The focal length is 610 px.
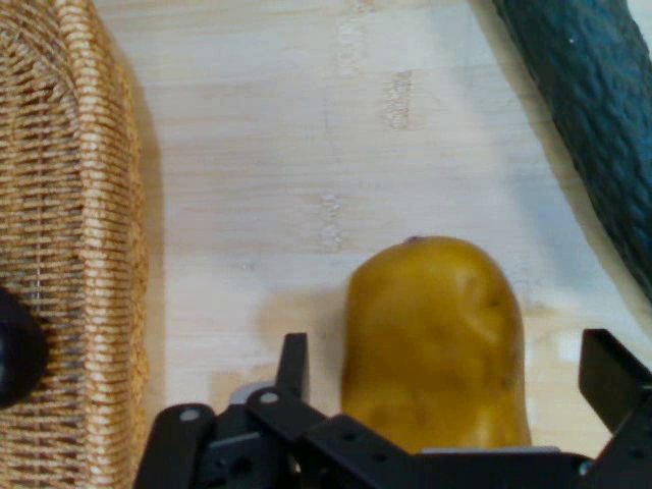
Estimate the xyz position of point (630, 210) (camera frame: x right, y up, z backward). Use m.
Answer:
(0.104, 0.011, -0.213)

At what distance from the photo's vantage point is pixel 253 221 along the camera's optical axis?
0.263 meters

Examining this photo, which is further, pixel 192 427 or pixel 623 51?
pixel 623 51

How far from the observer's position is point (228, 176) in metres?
0.266

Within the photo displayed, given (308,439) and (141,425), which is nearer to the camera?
(308,439)

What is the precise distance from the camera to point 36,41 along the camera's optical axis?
0.268 metres

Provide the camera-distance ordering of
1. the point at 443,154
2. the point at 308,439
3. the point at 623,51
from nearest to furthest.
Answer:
the point at 308,439 < the point at 623,51 < the point at 443,154

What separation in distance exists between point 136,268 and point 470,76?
6.18 inches

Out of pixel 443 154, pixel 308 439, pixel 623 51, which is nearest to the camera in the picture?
pixel 308 439

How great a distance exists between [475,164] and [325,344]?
95mm

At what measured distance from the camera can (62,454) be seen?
0.256 metres

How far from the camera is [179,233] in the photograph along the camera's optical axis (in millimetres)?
269

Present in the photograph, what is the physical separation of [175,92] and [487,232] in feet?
0.484

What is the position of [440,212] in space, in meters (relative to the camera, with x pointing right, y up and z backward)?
(0.046, 0.013, -0.249)

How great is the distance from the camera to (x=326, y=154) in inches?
10.21

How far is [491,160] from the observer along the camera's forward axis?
9.72 inches

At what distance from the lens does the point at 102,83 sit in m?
0.238

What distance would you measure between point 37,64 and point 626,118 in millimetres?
236

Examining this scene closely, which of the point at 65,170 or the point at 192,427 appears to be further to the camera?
the point at 65,170

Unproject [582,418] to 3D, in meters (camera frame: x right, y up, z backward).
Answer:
(0.096, -0.066, -0.235)

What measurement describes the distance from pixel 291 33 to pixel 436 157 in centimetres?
8.3

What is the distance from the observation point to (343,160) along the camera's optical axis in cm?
25.8
